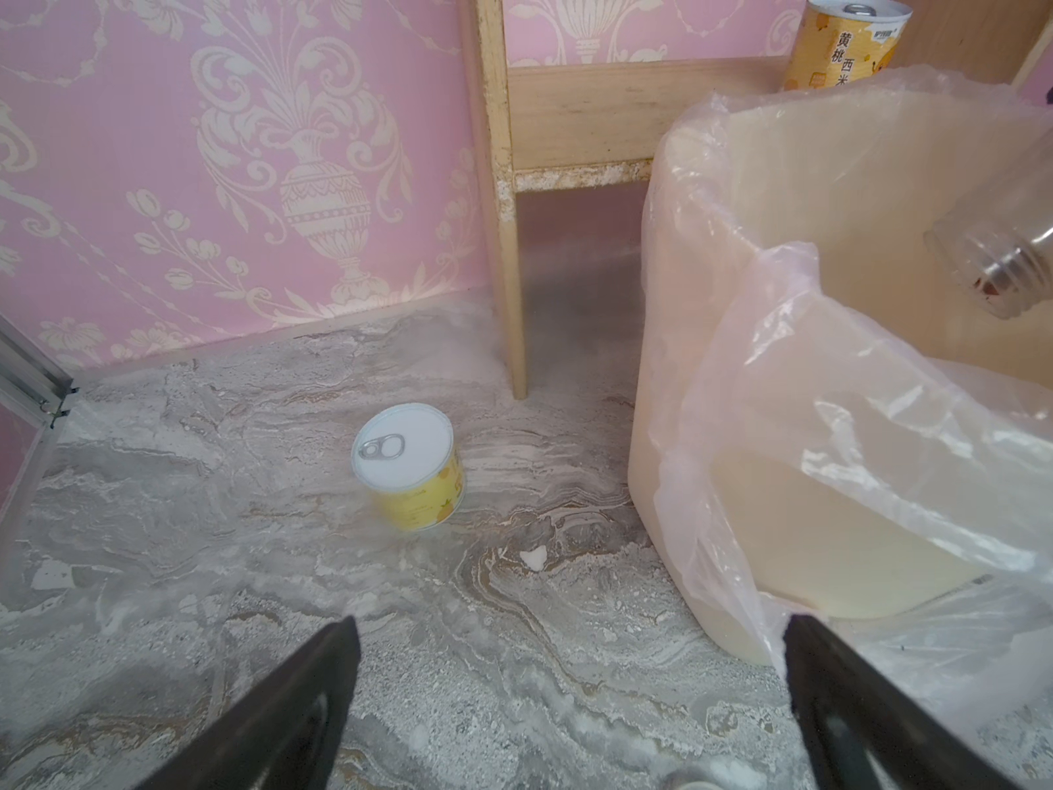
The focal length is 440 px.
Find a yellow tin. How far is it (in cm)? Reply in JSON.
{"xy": [409, 468], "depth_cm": 32.5}
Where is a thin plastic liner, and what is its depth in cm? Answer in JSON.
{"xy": [868, 382], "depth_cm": 11.0}
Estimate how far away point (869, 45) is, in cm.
32.5
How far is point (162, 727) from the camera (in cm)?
27.6
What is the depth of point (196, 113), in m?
0.371
